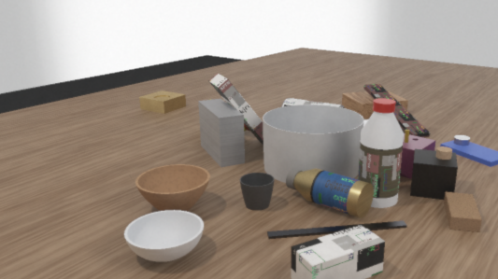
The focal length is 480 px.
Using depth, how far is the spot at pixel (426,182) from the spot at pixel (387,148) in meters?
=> 0.100 m
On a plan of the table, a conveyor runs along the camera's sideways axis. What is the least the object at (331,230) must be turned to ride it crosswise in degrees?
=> 85 degrees
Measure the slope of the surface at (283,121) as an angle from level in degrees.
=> 89 degrees
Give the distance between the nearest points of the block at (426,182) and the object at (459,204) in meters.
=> 0.012 m
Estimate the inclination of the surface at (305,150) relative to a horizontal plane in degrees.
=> 89 degrees
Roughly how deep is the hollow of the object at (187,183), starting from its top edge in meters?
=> 0.040 m
